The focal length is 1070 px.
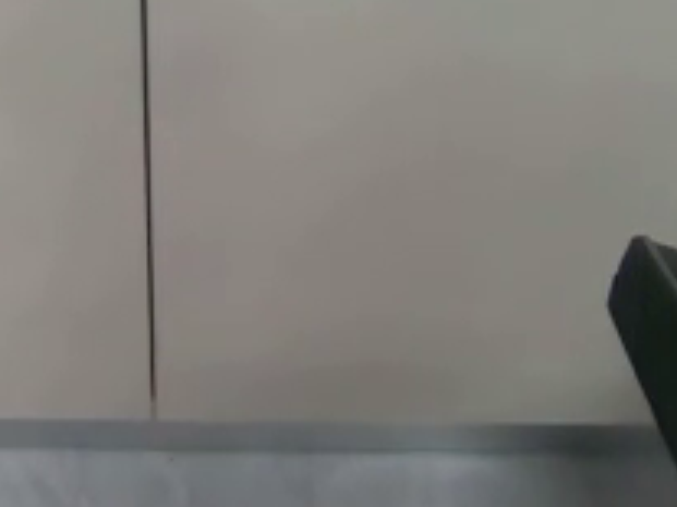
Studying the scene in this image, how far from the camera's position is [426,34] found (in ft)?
1.72

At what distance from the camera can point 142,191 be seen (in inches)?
22.29

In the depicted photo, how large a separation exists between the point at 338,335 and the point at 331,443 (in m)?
0.18

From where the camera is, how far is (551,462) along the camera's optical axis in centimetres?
85.5

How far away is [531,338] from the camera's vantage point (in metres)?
0.70

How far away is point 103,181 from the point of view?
55.6 centimetres

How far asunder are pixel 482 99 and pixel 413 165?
49 mm

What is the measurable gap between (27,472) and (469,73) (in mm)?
438

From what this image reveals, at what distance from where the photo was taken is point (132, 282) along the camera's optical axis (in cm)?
61.4

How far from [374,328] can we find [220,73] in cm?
21.4

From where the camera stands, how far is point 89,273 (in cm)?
60.2

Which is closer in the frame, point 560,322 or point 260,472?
point 560,322

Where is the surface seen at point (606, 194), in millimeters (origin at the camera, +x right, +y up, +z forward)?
(140, 31, 618)

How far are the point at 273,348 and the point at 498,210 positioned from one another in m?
0.16

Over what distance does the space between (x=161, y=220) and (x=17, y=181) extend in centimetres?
8.2

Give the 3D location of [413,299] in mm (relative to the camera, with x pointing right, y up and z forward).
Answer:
(41, -28, 656)

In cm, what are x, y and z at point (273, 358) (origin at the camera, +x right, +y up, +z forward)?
(-4.3, -6.6, 67.9)

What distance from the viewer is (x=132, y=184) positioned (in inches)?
22.10

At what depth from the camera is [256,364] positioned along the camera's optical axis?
0.68m
